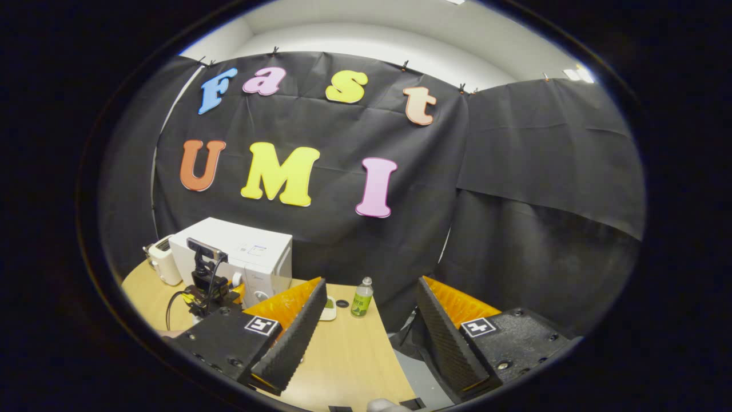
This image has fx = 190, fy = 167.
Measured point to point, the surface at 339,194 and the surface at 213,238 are 23.9 inches apart.
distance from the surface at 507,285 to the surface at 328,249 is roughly 33.6 inches
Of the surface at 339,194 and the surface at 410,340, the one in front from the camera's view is the surface at 339,194.
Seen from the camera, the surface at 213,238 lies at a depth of 18.8 inches.
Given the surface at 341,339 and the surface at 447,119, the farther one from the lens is the surface at 447,119.
